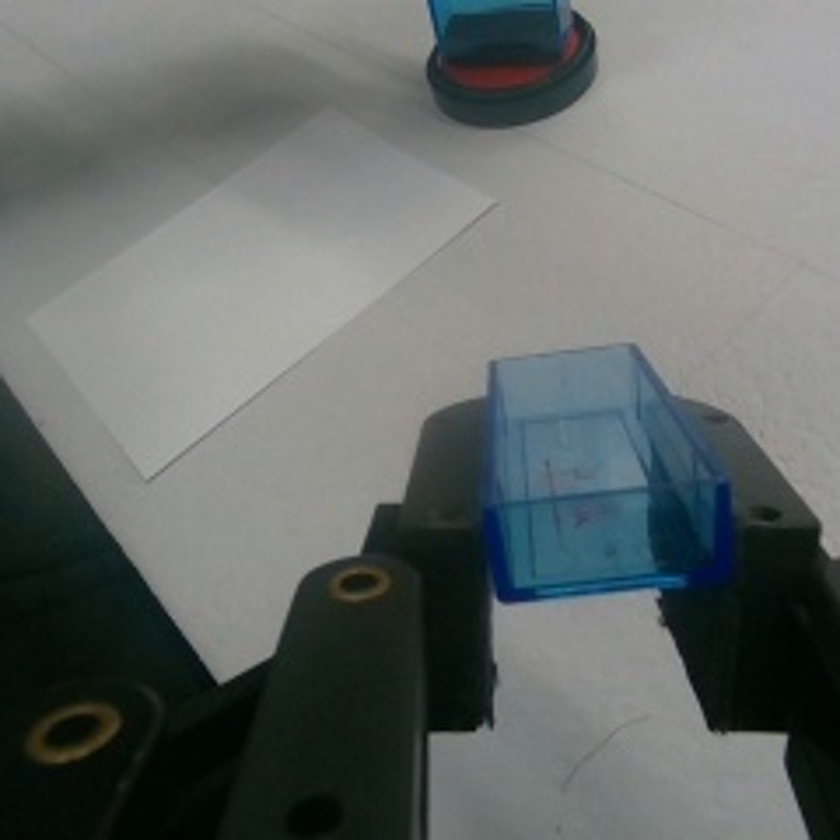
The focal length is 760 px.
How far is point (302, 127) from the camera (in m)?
0.319
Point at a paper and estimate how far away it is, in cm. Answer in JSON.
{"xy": [204, 309], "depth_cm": 26.7}
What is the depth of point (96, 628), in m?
0.206
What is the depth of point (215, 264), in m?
0.280
